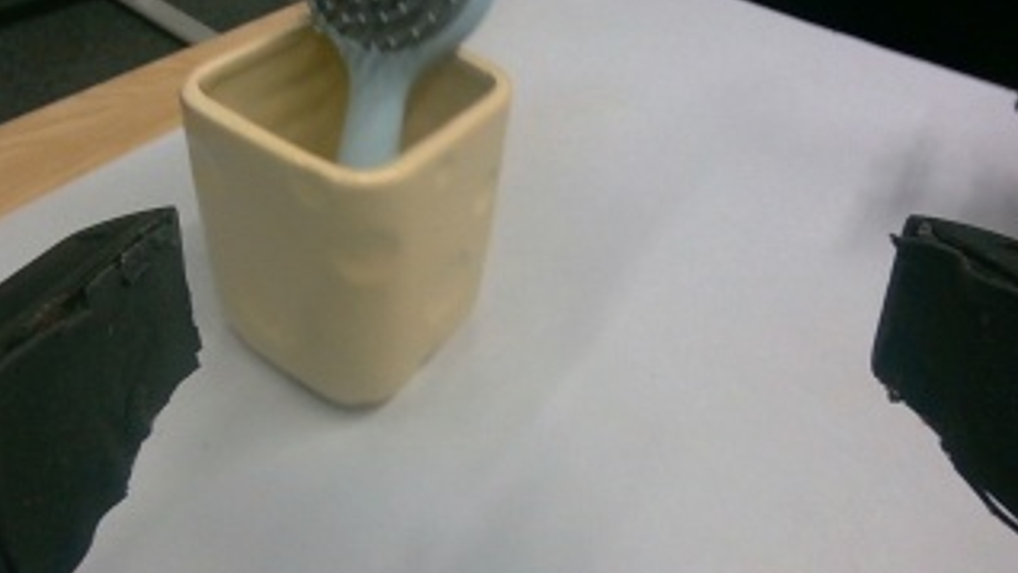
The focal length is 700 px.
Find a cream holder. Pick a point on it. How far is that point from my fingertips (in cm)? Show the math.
Where the fingertips would meet: at (526, 257), depth ≈ 11.4 cm
Cream holder: at (347, 248), depth ≈ 19.3 cm
Forward = object depth - fingertip depth = 19.3 - 11.4 = 7.9 cm
Right of the fingertips ≈ -4.3 cm
Down from the fingertips ≈ 0.3 cm
Total distance = √(forward² + right² + down²) = √(7.9² + (-4.3)² + 0.3²) = 9.0 cm
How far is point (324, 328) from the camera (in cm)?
22.1
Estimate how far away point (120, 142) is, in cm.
38.7
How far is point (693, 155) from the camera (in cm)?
40.5
